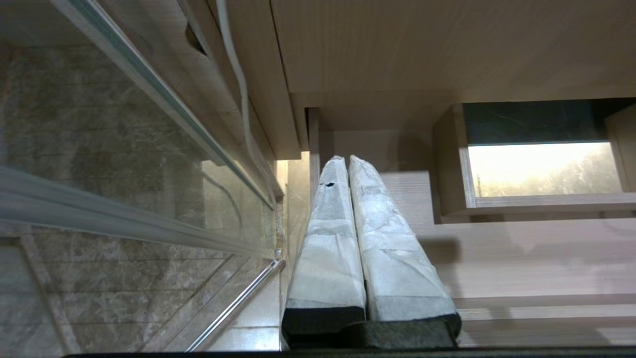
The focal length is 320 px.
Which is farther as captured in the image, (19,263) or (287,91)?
(19,263)

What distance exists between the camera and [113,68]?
0.211 metres

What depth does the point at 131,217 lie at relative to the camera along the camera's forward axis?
21.9cm

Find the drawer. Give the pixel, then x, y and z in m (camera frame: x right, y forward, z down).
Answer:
(497, 259), at (0.328, 0.582, 0.139)

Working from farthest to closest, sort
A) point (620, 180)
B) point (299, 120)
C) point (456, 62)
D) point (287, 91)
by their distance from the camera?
point (620, 180), point (299, 120), point (287, 91), point (456, 62)

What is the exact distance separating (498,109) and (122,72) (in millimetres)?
679

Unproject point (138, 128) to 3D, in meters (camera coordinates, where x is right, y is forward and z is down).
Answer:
(-0.132, 0.239, -0.040)

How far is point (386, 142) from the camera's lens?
63.7 centimetres

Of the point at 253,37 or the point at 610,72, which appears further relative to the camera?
the point at 610,72

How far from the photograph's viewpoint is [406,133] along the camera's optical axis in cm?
64.1

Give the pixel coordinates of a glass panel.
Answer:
(99, 148)

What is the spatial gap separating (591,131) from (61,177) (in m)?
0.844

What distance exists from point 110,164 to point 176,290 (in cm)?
65.8

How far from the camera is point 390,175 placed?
2.041 ft

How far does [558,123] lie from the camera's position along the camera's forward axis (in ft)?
2.149

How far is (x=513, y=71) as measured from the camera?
399 millimetres

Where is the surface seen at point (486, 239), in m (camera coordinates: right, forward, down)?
(0.313, 0.590, 0.106)

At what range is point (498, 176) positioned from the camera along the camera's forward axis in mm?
625

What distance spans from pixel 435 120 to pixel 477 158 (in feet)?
0.399
